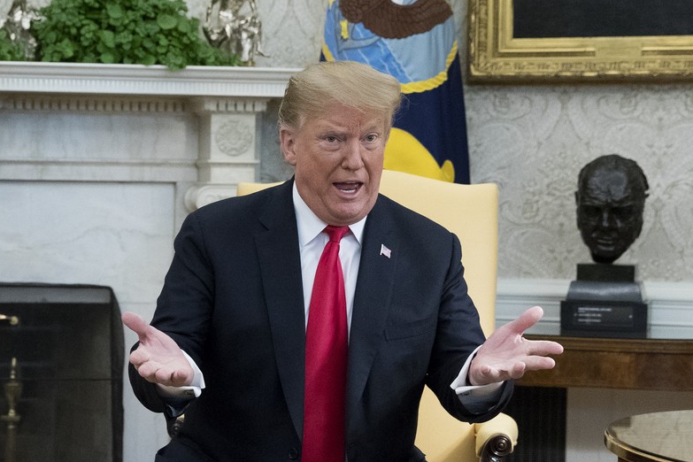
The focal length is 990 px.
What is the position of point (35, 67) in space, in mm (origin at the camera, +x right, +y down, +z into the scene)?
(-1125, -591, 3585)

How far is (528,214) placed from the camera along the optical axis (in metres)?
3.88

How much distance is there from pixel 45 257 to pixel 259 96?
3.49 feet

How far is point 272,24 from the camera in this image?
3.95 meters

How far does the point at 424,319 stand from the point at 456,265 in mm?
182

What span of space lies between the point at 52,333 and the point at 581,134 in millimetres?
2173

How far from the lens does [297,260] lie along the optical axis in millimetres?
2047

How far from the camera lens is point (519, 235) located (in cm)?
389

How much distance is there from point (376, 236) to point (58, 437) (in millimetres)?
2202

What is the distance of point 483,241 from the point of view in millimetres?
2664

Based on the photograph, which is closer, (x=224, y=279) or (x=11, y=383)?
(x=224, y=279)

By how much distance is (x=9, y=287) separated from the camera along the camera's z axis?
3.82 meters

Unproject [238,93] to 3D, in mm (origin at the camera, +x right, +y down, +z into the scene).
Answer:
(-401, -512, 3688)

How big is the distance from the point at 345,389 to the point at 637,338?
61.4 inches

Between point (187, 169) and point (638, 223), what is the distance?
1715mm

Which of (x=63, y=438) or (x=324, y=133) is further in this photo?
(x=63, y=438)

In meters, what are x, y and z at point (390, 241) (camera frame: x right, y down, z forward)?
(0.09, 0.02, 2.11)

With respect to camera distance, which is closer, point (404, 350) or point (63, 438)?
point (404, 350)

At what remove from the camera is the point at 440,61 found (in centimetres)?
356

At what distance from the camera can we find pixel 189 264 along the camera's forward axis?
205 centimetres

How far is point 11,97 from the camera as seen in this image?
12.4 feet
